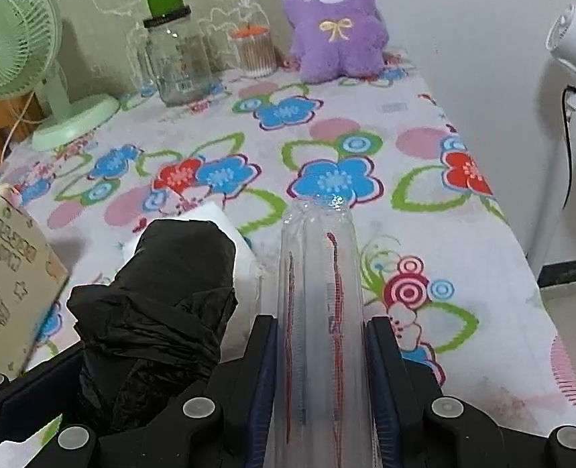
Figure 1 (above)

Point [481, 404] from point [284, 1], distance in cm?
roughly 58.1 centimetres
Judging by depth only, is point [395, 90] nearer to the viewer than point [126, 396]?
no
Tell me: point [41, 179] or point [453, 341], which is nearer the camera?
point [453, 341]
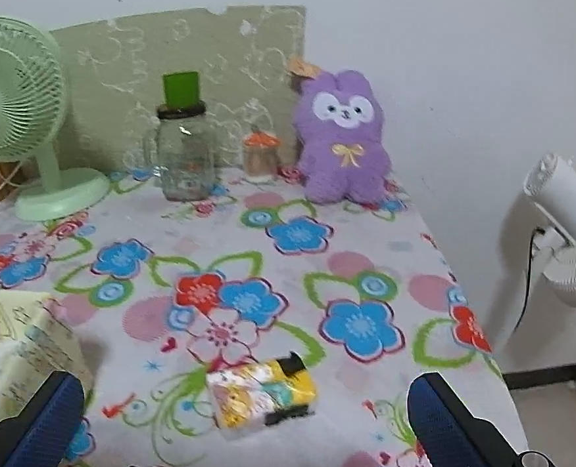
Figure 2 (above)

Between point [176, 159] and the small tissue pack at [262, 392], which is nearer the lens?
the small tissue pack at [262, 392]
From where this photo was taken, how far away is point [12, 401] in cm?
roughly 17.9 centimetres
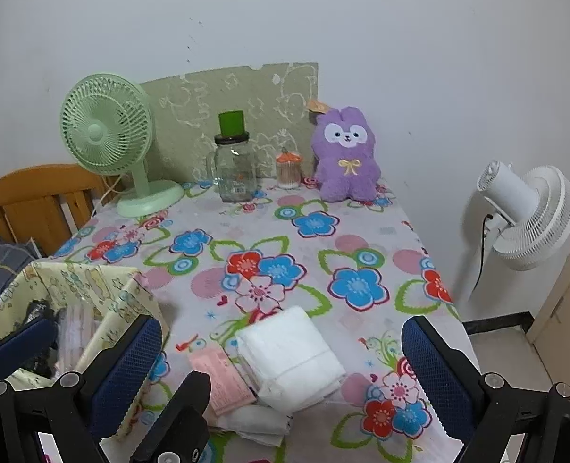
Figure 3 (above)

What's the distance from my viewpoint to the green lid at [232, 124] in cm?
roughly 54.1 centimetres
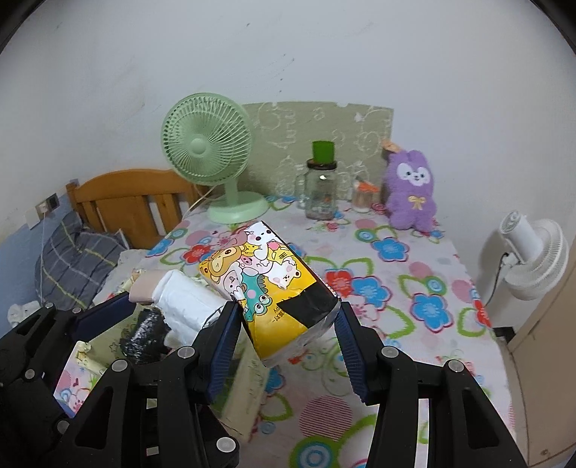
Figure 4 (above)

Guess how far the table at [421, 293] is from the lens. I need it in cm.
roughly 34.7 centimetres
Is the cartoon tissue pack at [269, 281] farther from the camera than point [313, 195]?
no
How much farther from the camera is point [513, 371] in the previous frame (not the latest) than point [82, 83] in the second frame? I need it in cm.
22.8 centimetres
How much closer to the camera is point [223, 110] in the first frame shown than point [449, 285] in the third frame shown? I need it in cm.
36.2 centimetres
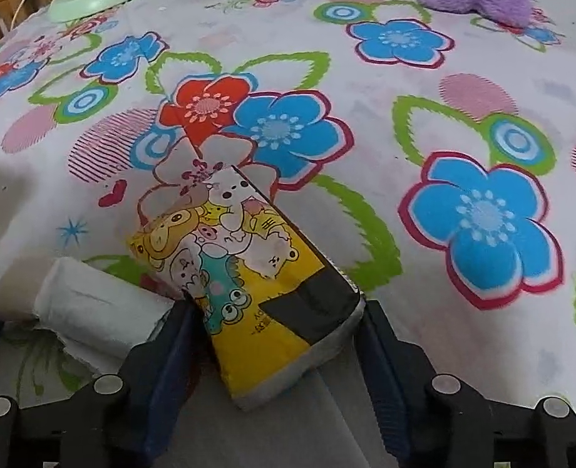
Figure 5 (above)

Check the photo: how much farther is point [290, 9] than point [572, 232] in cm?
roughly 15.6 centimetres
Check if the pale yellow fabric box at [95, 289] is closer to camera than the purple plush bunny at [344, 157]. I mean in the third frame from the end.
yes
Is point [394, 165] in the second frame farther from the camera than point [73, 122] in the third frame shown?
yes
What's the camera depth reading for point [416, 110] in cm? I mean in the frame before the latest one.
roughly 49.4 centimetres
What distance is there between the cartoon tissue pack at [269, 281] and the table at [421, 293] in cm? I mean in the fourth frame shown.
roughly 34.6 centimetres
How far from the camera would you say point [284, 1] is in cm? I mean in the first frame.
roughly 55.0 centimetres
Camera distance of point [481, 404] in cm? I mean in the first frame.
roughly 17.9 centimetres
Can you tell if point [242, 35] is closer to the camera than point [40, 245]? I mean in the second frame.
no
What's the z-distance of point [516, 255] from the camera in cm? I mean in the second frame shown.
roughly 83.5 centimetres
